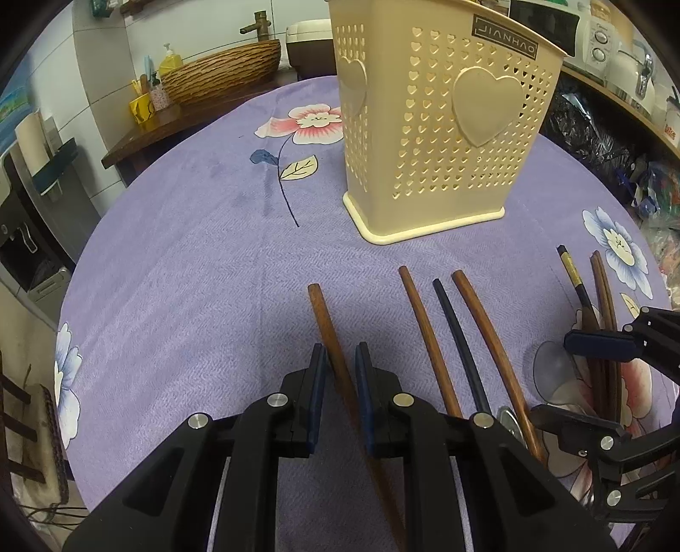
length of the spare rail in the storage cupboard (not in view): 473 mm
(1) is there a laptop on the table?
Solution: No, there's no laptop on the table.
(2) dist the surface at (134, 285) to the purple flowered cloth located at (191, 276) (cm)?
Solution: As the crow flies, the surface at (134, 285) to the purple flowered cloth located at (191, 276) is 5.7 cm.
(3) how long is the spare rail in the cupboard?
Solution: The spare rail is 473 mm long.
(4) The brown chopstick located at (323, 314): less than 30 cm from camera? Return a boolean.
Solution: true
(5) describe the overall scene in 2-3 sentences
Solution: A black gripper reaches over a round table covered with a purple floral cloth, with chopsticks and some spoons laid out on it. A cream perforated basket with heart shapes stands toward the back of the table. Behind it is a cluttered kitchen-like room with a tiled wall, a tap and some appliances.
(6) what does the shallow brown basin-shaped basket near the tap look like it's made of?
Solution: It looks like woven wicker or a similar plant fibre.
